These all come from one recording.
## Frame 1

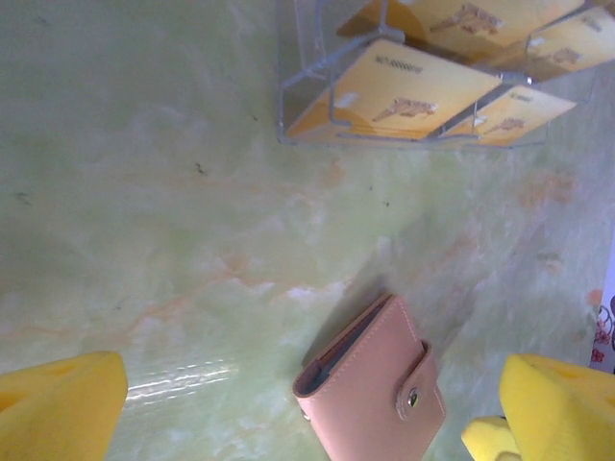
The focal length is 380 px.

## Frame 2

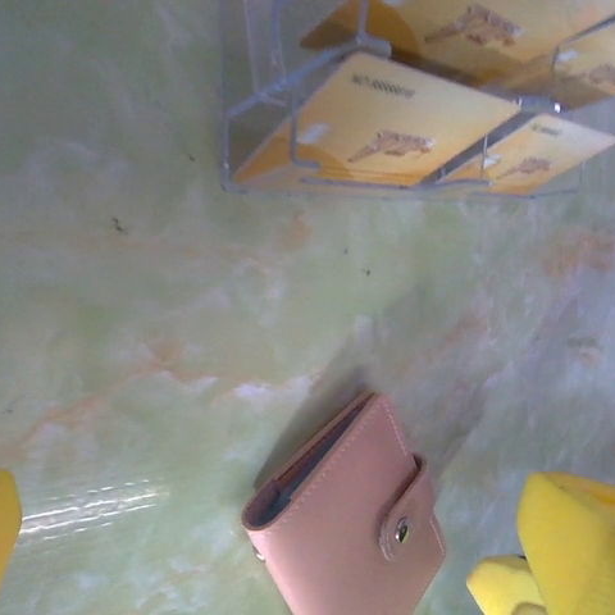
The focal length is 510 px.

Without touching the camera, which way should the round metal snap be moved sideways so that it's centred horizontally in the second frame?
Left.

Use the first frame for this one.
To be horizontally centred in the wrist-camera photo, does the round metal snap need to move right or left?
Left.

